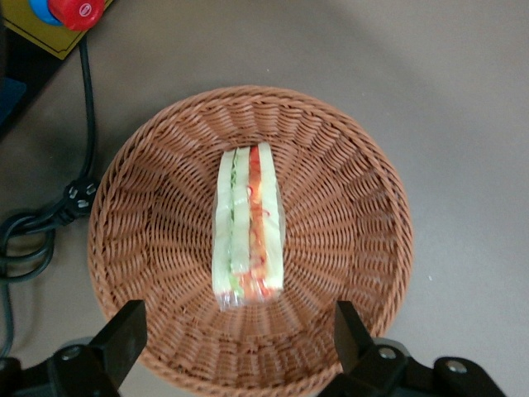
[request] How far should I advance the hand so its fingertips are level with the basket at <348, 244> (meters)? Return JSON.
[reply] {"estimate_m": 0.167}
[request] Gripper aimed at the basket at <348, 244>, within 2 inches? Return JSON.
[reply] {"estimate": false}
